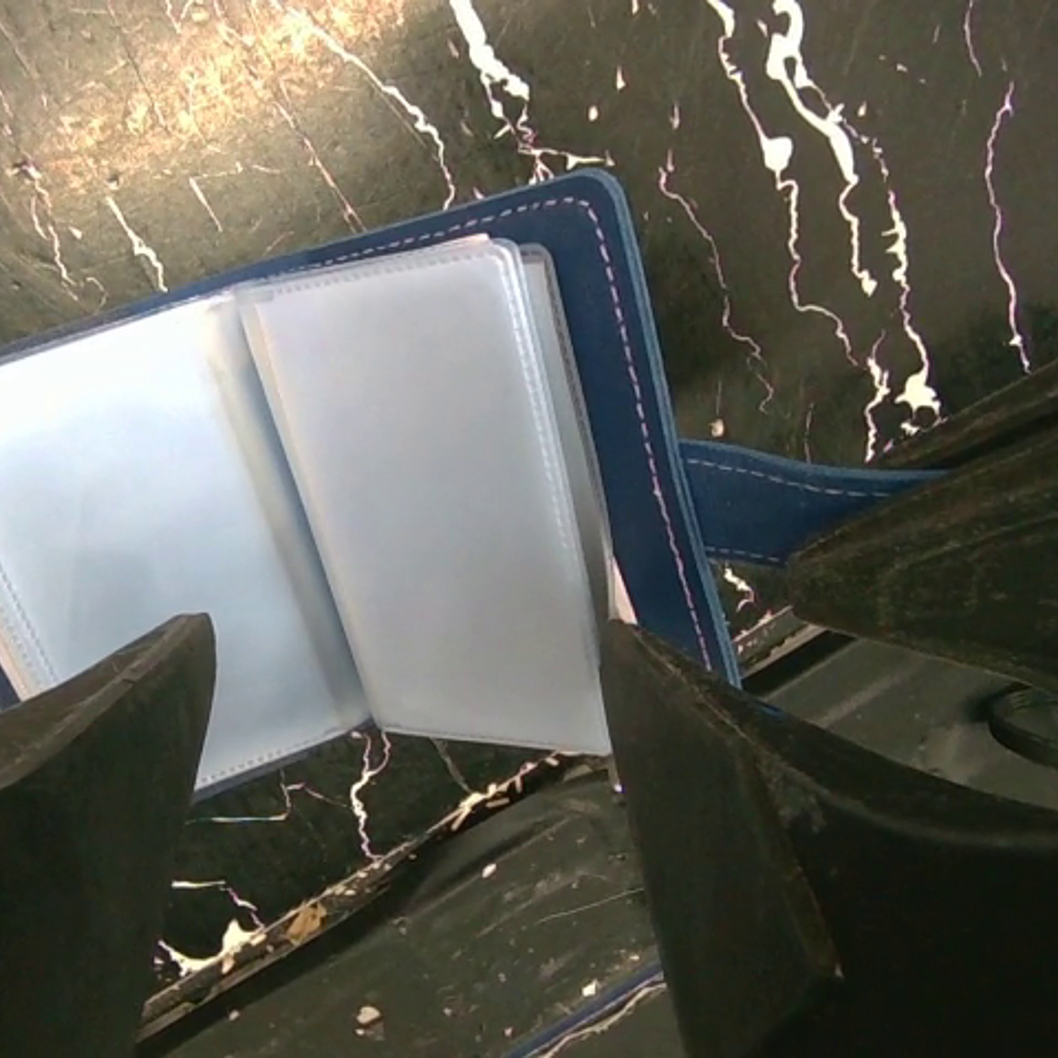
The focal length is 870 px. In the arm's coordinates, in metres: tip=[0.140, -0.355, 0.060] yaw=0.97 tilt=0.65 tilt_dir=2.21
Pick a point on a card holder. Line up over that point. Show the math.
Card holder: at (627, 373)
Where the gripper would land: (385, 610)
Offset right in the picture ≈ 0.027 m
Offset up in the picture ≈ 0.047 m
Picture right, in the arm's axes = (cos(yaw), sin(yaw)) = (cos(0.97), sin(0.97)) = (0.565, 0.825)
Picture up, in the arm's axes = (-sin(yaw), cos(yaw)) = (-0.825, 0.565)
Move = offset right * picture right + offset up * picture up = 0.027 * (0.565, 0.825) + 0.047 * (-0.825, 0.565) = (-0.024, 0.049) m
New position = tip + move = (0.140, -0.355) + (-0.024, 0.049) = (0.116, -0.306) m
Length of the move = sqrt((-0.024)^2 + 0.049^2) = 0.055 m
Already lined up (within 0.02 m)? 0.055 >= 0.02, so no
